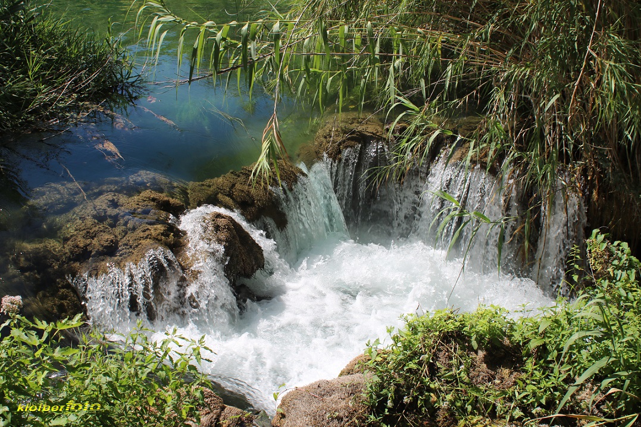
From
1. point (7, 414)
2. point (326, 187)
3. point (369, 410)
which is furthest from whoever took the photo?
point (326, 187)

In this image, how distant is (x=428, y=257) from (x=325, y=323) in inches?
66.6

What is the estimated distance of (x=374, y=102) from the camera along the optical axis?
6.47 meters

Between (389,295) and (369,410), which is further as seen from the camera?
(389,295)

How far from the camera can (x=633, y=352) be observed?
1.99m

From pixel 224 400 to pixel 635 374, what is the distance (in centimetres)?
226

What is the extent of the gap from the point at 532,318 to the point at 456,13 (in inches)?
135

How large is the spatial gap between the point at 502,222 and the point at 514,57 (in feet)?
6.89

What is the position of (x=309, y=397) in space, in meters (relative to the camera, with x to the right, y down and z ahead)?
(-0.06, 0.92, 2.41)

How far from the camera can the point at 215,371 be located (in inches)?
137

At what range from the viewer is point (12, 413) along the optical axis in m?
1.45

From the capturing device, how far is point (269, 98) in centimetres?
688

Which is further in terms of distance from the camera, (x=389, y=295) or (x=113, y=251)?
(x=389, y=295)

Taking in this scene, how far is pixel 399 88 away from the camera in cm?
532

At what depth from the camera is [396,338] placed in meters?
2.39

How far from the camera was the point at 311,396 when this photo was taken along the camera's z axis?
241 cm

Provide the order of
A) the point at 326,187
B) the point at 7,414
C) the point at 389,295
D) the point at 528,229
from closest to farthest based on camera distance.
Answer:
the point at 7,414, the point at 528,229, the point at 389,295, the point at 326,187

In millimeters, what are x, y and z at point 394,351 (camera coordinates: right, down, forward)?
(363, 671, 2348)

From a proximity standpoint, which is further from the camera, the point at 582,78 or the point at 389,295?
the point at 389,295

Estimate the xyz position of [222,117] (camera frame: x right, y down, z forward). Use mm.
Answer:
(-1264, -1237, 6199)

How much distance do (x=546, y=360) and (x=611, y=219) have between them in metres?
2.62

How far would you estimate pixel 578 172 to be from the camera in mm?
4133

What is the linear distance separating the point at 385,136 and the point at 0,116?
3.98 metres
